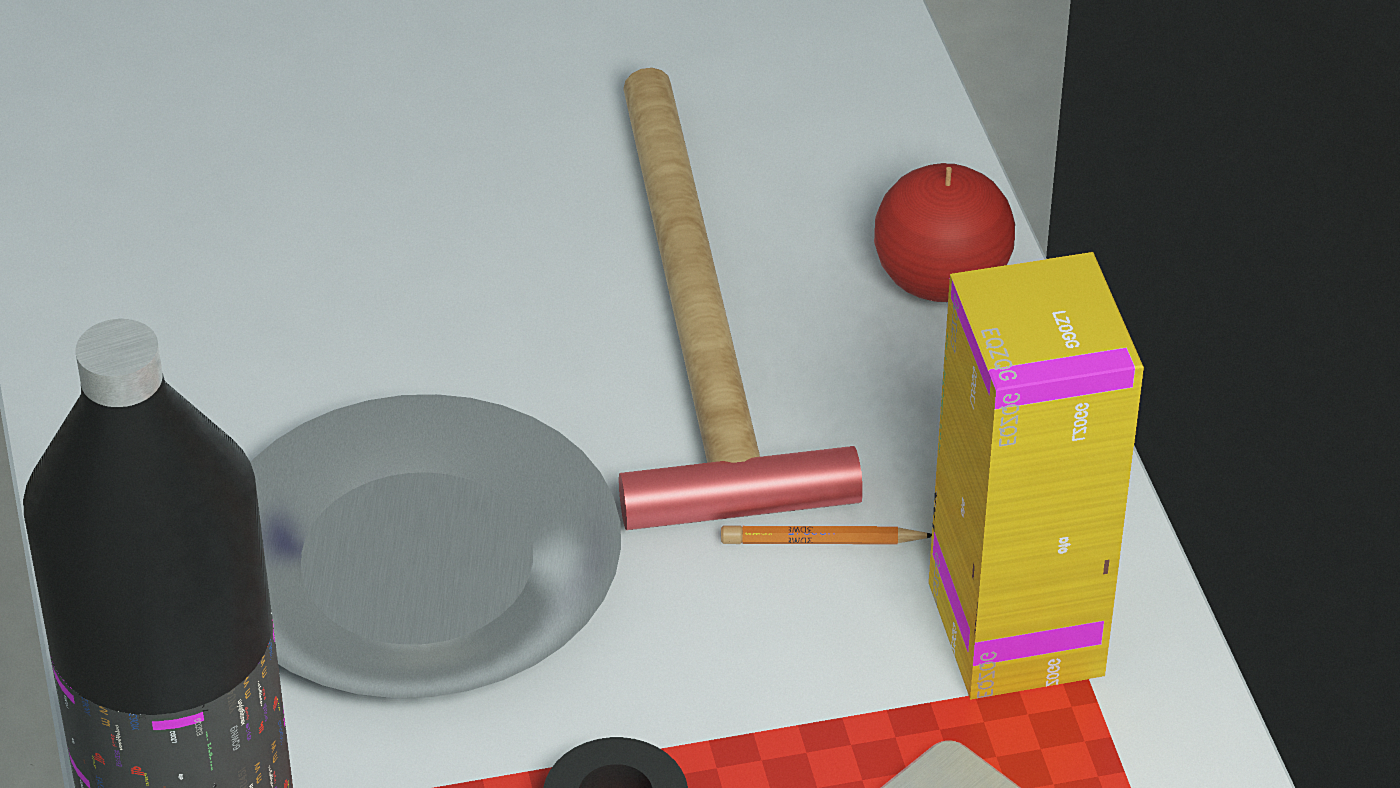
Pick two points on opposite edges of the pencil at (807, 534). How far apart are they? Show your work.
True span ~ 9.7 cm
Opposite edges: (721, 534), (931, 534)
Apparent span = 931 - 721 = 210 px
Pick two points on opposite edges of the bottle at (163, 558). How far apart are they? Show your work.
True span ~ 8.6 cm
Opposite edges: (35, 574), (262, 546)
Apparent span = sqrt((262 - 35)**2 + (574 - 546)**2) = 229 px
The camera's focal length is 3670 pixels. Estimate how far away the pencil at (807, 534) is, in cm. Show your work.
Distance = focal length * true span / apparent span = 3670 * 9.7 / 210 = 169.5 cm
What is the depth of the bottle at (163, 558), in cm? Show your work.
Distance = focal length * true span / apparent span = 3670 * 8.6 / 229 = 137.8 cm
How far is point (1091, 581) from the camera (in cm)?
158.4
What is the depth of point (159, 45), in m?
1.941
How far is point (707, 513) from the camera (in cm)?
168.6
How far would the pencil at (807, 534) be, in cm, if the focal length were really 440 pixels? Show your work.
Distance = focal length * true span / apparent span = 440 * 9.7 / 210 = 20.3 cm
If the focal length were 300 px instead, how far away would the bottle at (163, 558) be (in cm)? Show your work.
Distance = focal length * true span / apparent span = 300 * 8.6 / 229 = 11.3 cm
